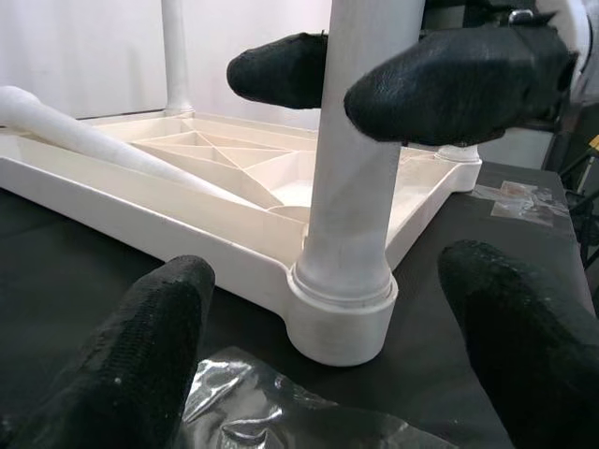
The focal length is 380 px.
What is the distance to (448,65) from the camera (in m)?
0.086

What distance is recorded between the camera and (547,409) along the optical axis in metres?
0.061

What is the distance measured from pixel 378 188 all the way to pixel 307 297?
0.206ft

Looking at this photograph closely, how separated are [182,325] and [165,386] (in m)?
0.013

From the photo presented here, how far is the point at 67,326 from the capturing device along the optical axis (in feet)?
0.654

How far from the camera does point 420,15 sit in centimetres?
14.0

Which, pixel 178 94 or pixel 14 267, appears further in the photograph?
pixel 178 94

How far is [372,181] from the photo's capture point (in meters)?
0.156

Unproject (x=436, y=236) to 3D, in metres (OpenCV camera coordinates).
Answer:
(0.122, 0.010, 0.349)

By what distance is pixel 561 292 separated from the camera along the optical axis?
69mm

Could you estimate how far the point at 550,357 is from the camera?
6.1cm

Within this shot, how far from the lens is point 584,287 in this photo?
28.5 cm

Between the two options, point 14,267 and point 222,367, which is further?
point 14,267

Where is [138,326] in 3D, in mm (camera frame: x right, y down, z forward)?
(-29, 18, 66)

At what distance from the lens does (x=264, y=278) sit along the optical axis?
205mm

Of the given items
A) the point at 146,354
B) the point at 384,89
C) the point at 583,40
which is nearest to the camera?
the point at 146,354

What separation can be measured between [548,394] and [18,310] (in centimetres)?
24.7

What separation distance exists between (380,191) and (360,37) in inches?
2.34

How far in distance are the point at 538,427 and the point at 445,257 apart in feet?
0.141

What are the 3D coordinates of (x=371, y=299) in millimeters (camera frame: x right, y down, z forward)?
(31, 35, 177)

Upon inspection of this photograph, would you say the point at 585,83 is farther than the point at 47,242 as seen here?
No

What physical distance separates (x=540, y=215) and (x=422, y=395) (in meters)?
0.342

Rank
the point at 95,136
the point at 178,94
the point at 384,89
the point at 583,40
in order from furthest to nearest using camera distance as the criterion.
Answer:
the point at 178,94 → the point at 95,136 → the point at 583,40 → the point at 384,89
